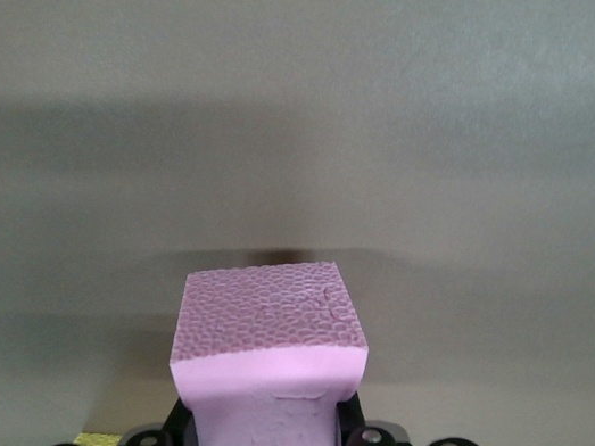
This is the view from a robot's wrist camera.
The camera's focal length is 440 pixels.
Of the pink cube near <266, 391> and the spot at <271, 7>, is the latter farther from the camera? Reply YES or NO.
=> YES
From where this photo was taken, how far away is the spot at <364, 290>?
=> Around 21.4 cm
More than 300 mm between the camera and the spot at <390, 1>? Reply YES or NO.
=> NO
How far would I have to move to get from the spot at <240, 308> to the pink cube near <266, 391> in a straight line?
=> Around 2.9 cm
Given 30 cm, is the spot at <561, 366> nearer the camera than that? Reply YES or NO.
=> YES
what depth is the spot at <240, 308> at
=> Around 14.6 cm
